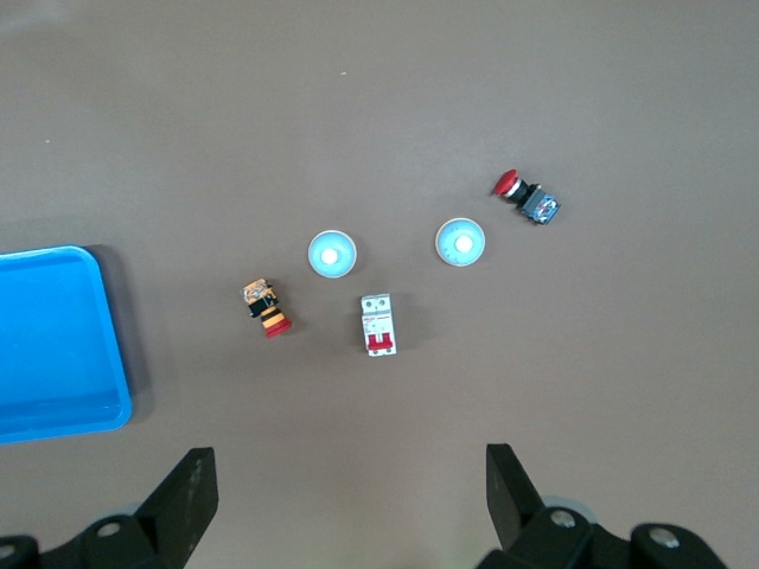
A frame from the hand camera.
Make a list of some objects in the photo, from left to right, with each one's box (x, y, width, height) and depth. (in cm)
blue plastic tray: [0, 245, 132, 198], 65.9 cm
orange black toy figure: [242, 279, 50, 59], 60.8 cm
light blue round cup: [308, 230, 49, 49], 58.6 cm
light blue round cup: [435, 218, 50, 49], 58.0 cm

